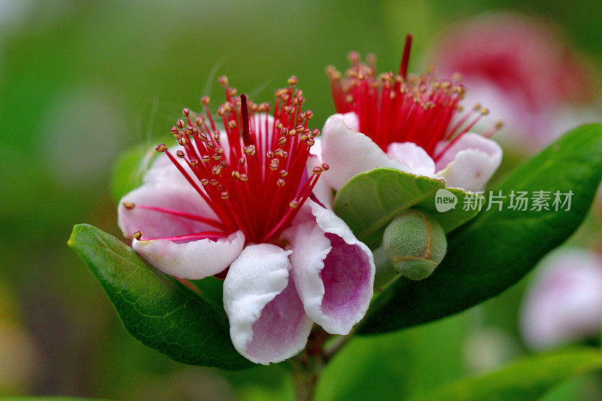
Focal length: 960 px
The longest measurement of the pink petal near <331, 271> is around 2.0 centimetres.
The span of the pink petal near <331, 271> from edge to edge is 1.2 centimetres.
Measured across, the cluster of stamens near <246, 162> comes to 2.3 centimetres.
The estimated depth of the pink petal near <331, 271> from the camera is 14.3 centimetres.
